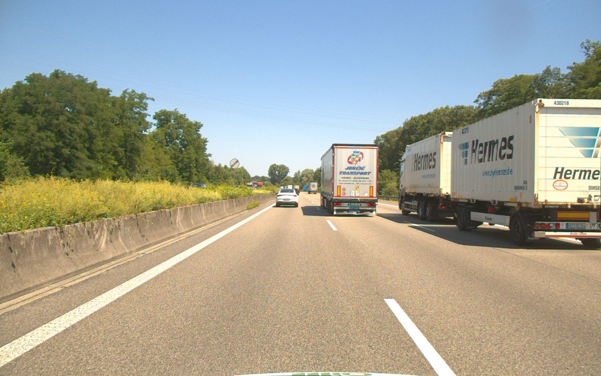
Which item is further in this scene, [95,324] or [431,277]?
[431,277]

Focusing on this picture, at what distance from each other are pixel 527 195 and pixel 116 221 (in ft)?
34.6

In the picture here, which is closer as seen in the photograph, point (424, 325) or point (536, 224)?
point (424, 325)

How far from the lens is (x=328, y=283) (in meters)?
8.28

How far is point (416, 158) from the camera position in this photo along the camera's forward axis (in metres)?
27.0

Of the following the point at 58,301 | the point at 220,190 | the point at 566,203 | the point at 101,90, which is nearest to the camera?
the point at 58,301

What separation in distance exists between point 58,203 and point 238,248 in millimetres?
4892

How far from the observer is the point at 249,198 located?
38.4 meters

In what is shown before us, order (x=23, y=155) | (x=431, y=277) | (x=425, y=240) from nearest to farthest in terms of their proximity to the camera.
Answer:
(x=431, y=277), (x=425, y=240), (x=23, y=155)

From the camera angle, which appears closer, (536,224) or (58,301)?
(58,301)

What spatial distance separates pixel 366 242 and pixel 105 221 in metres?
7.21

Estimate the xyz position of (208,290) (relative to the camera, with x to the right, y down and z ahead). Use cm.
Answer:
(-145, 150, 752)

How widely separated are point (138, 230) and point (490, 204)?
12.1 meters

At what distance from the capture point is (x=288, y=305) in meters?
6.62

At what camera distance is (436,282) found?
839cm

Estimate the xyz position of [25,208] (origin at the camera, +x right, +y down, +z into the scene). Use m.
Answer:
(-4.81, 0.38, 8.70)

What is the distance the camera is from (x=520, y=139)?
14.3m

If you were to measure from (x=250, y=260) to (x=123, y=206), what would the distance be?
129 inches

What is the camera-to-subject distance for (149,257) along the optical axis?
11.1m

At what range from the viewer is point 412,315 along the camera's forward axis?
618 cm

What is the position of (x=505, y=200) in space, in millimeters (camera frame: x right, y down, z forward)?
(6030, 439, 15210)

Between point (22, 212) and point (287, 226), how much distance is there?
42.2 feet

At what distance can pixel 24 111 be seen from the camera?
58.2 metres
